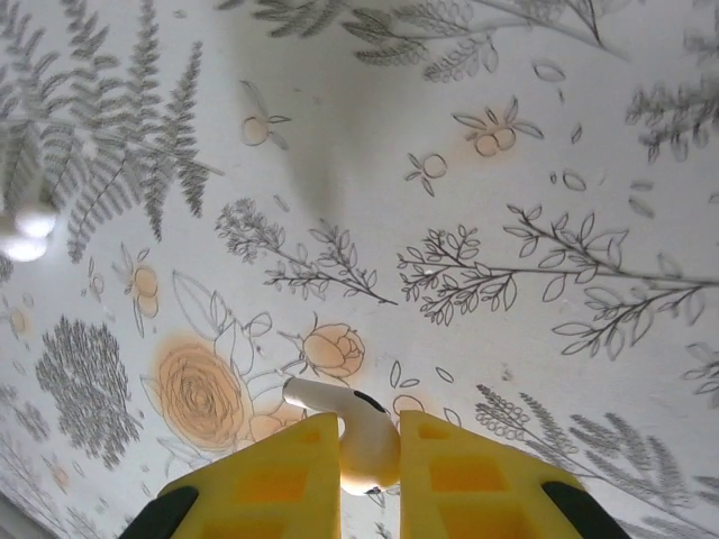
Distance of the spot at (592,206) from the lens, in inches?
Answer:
3.7in
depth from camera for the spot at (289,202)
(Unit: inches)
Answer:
4.8in
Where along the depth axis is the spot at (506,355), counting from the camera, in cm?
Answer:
10.6cm
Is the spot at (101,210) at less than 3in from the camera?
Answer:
no
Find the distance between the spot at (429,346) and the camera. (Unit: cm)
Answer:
11.3cm
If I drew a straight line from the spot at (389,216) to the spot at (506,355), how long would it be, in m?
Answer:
0.045m
